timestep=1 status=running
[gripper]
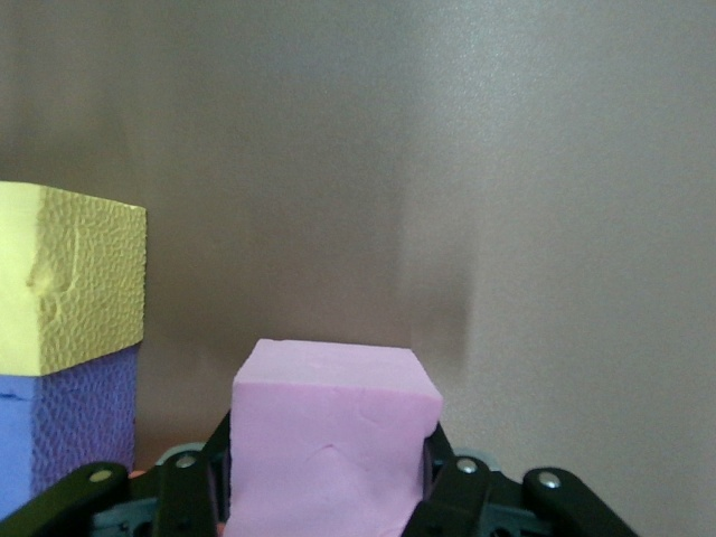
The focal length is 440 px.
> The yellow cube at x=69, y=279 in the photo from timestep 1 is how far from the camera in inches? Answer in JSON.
{"result_in": 5.6}
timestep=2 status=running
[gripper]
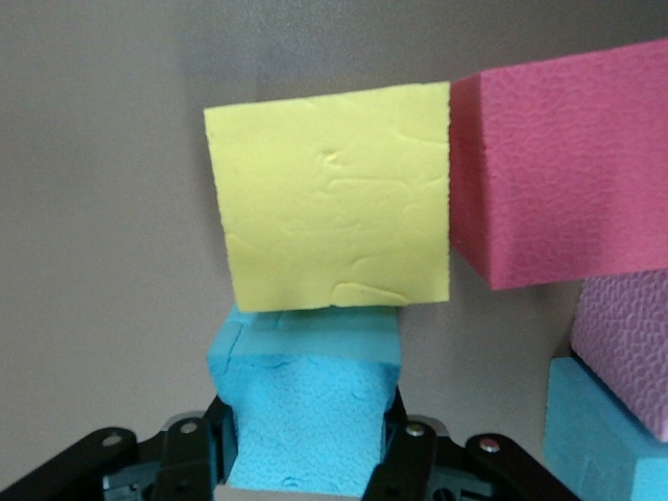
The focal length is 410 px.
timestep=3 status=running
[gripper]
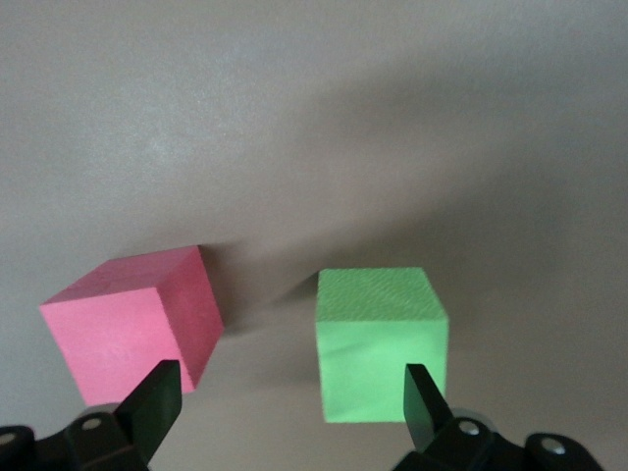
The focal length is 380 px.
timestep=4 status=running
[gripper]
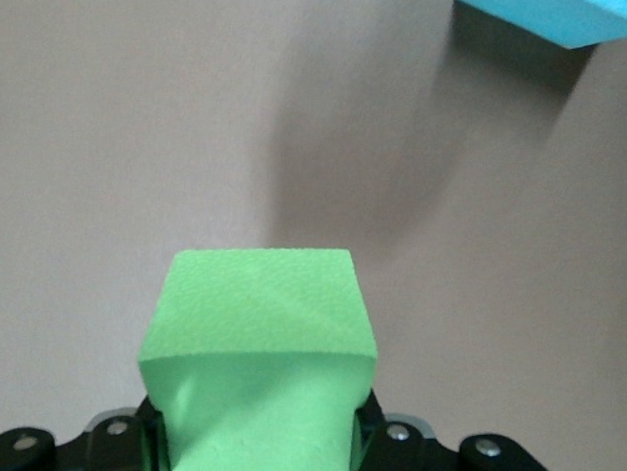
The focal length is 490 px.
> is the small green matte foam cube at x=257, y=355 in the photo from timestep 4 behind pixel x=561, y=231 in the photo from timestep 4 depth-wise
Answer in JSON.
{"result": false}
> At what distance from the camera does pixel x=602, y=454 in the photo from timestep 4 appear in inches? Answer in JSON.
{"result_in": 10.9}
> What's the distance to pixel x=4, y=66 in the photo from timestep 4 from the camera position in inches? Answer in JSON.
{"result_in": 9.0}
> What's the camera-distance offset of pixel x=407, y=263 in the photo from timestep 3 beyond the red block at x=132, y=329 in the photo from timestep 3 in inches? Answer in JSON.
{"result_in": 1.9}
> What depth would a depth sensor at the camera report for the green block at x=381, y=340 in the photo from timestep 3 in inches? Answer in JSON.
{"result_in": 6.9}
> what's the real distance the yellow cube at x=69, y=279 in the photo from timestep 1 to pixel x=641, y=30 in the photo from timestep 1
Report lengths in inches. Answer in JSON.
{"result_in": 9.2}
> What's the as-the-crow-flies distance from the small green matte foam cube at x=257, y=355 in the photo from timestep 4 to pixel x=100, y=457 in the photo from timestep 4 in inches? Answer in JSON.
{"result_in": 1.6}
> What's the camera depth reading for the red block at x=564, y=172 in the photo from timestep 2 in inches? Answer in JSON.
{"result_in": 4.1}
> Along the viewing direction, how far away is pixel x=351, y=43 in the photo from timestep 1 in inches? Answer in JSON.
{"result_in": 7.0}
